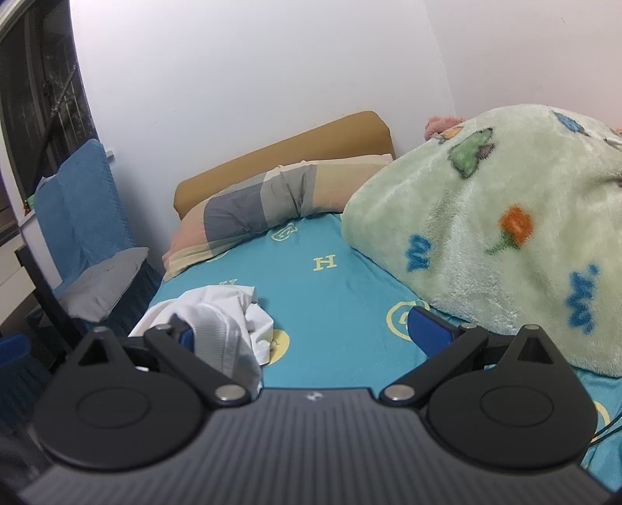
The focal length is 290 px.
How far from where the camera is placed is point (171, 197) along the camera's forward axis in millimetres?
1140

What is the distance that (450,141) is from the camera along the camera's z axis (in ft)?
1.301

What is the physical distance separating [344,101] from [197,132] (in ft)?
1.978

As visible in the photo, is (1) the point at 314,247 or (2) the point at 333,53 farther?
(2) the point at 333,53

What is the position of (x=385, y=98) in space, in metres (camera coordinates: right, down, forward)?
(0.281, -0.576, 1.040)

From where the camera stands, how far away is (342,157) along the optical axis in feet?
3.239

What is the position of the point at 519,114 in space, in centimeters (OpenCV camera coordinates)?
(28.0, -17.5, 29.6)

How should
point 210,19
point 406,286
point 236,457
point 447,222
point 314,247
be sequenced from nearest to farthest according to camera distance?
point 236,457 < point 447,222 < point 406,286 < point 314,247 < point 210,19

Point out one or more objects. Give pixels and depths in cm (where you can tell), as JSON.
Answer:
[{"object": "green fleece blanket", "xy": [486, 218], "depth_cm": 28.2}, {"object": "grey cushion", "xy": [101, 284], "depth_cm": 76.2}, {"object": "tan headboard", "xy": [288, 152], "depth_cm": 99.3}, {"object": "white garment", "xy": [218, 323]}, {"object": "striped pillow", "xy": [268, 202], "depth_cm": 72.4}]

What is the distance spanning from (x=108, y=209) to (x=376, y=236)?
1039mm

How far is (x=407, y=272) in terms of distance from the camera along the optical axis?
384 millimetres

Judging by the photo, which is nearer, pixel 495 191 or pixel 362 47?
pixel 495 191

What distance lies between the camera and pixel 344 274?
479mm

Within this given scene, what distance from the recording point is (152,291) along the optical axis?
996 mm

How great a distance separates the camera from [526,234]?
0.240 metres

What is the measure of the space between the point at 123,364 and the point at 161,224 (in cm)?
130.4

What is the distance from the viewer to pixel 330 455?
0.039m

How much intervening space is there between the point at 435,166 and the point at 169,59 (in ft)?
3.762
